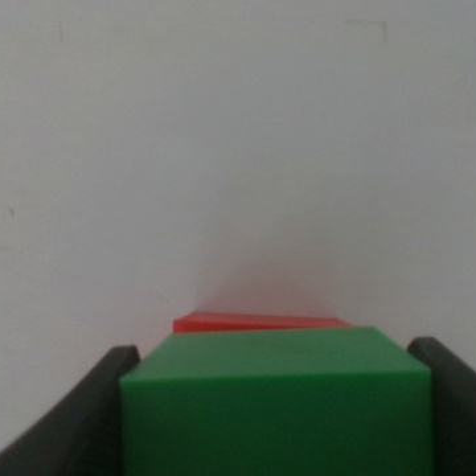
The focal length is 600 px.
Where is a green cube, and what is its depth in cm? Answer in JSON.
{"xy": [254, 402], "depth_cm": 9.8}
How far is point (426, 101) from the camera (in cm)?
21.0
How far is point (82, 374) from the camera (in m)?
0.202
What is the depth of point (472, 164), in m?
0.208
